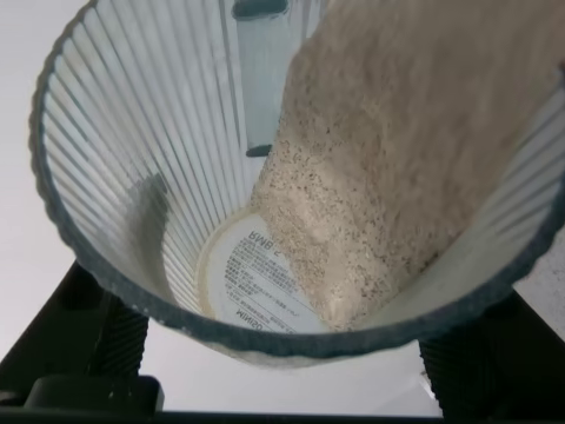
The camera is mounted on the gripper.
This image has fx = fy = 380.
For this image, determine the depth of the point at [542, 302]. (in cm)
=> 38.7
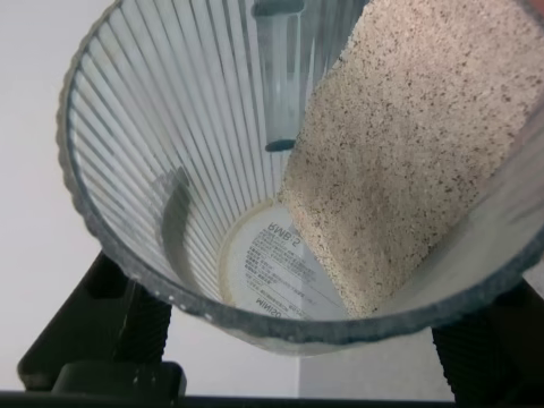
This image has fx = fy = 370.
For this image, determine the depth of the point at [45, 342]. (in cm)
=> 6.7
